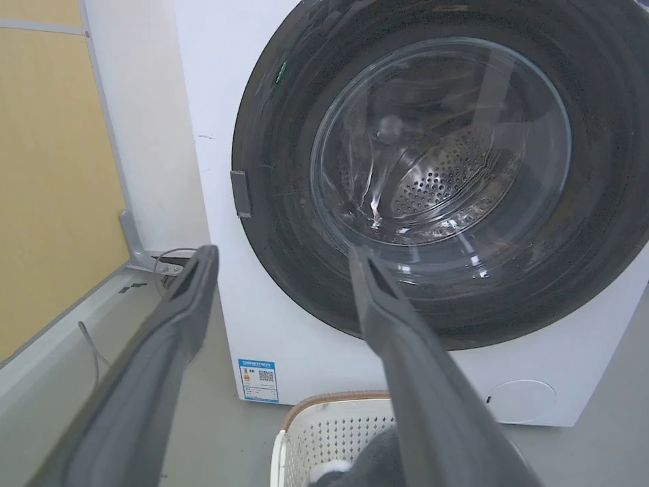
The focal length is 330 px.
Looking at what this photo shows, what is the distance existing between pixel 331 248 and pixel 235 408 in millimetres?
434

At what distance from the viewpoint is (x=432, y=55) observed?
0.372 meters

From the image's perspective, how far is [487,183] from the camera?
1.561 feet

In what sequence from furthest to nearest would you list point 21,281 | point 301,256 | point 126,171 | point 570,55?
1. point 126,171
2. point 21,281
3. point 301,256
4. point 570,55

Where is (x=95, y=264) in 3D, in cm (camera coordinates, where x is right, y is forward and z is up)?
(-69.7, 93.5, -6.6)

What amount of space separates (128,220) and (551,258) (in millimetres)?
1127

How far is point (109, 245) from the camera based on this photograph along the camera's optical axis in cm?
98.4

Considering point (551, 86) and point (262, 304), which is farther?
point (262, 304)

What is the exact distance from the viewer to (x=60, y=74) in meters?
0.748

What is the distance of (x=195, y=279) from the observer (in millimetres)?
91

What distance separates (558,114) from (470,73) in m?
0.114

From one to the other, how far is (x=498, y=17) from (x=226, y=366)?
2.605 ft

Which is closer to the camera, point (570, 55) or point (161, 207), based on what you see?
point (570, 55)

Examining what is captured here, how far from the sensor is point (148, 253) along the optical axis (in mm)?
1124

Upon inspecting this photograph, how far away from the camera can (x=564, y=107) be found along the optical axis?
0.389m

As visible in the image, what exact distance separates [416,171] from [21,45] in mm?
895

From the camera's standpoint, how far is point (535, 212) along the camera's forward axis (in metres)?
0.452

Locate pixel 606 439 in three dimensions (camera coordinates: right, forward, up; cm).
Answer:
(50.6, 62.1, -35.3)

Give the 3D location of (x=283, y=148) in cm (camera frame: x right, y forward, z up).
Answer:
(-5.2, 40.4, 11.8)

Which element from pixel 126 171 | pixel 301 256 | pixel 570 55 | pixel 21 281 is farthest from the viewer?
pixel 126 171

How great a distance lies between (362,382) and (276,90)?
49.4 cm

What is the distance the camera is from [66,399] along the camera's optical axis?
0.684 meters

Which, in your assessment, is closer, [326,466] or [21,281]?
[326,466]
